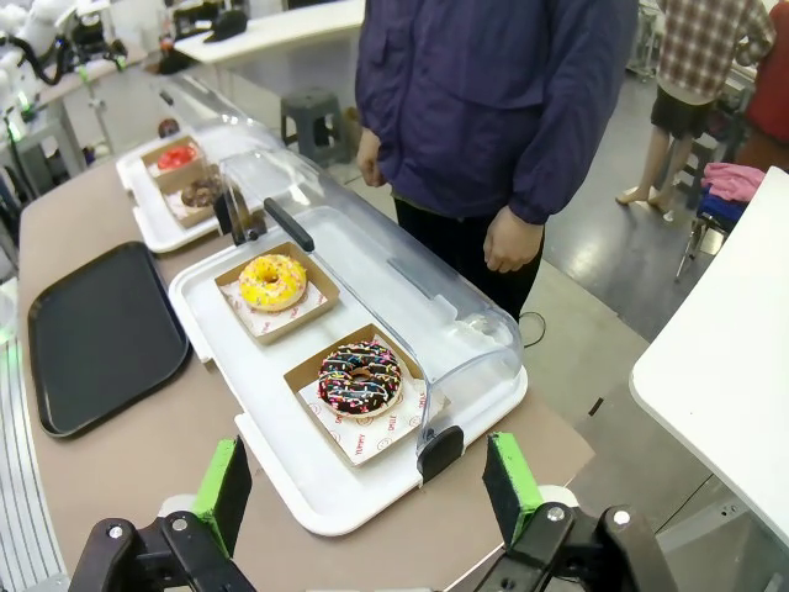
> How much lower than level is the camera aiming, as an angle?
47°.
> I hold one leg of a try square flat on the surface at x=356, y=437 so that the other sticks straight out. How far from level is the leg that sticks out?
87°.
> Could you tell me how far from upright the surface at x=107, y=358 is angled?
89°.
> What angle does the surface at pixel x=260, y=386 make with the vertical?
89°.
